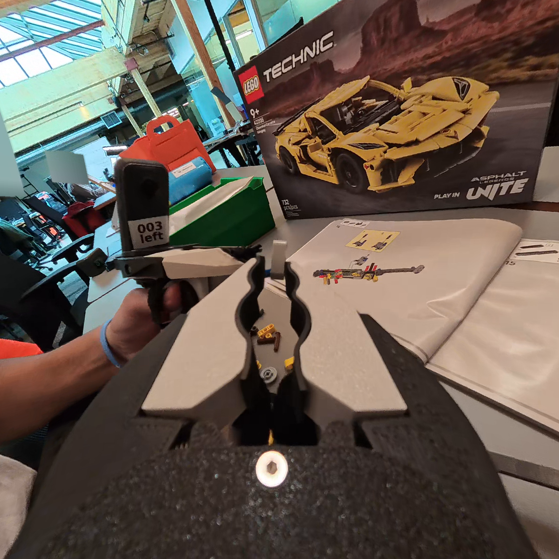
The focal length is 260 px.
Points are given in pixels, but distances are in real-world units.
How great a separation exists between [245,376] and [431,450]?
46mm

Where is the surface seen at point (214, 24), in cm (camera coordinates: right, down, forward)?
(-55.6, -217.3, 230.8)

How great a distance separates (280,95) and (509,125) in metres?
0.30

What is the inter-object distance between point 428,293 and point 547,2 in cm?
26.2

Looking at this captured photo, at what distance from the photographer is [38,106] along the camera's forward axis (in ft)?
15.76

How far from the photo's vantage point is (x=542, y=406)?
0.16 meters

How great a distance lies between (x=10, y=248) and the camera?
336.3 cm

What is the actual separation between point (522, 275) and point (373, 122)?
257mm

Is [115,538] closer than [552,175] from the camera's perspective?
Yes

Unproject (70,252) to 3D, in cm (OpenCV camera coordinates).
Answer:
(-111.2, -14.0, 137.3)

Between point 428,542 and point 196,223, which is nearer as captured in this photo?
point 428,542

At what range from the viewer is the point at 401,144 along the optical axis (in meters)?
0.35

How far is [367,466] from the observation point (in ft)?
0.16

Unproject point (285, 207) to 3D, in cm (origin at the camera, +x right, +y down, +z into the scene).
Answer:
(1.2, -14.7, 54.3)

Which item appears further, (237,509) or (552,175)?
(552,175)

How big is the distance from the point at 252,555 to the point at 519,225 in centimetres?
39.5

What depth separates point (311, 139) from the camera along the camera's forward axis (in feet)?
1.38

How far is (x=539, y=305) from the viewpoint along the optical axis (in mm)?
214

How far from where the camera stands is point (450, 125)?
0.32 m

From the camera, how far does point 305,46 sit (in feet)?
1.15

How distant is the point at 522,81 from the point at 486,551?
0.39 m
